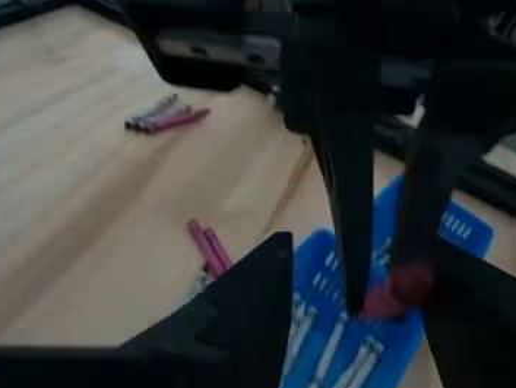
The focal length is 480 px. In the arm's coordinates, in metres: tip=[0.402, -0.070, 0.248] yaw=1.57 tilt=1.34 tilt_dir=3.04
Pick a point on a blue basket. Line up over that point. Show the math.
Blue basket: at (465, 230)
Where the gripper would land: below the image
Offset right in the image ~ 0.230 m
Offset up in the image ~ 0.294 m
Image right, in the arm's axes = (cos(yaw), sin(yaw)) = (cos(1.57), sin(1.57)) = (0.001, 1.000)
Image up, in the arm's axes = (-sin(yaw), cos(yaw)) = (-1.000, 0.001)
Move = offset right * image right + offset up * image up = 0.230 * (0.001, 1.000) + 0.294 * (-1.000, 0.001) = (-0.294, 0.230) m
Goal = tip + move = (0.402, -0.070) + (-0.294, 0.230) = (0.108, 0.160) m
Length of the move = sqrt((-0.294)**2 + 0.230**2) = 0.373 m
Lined up before moving (within 0.02 m)? 0.373 >= 0.02, so no
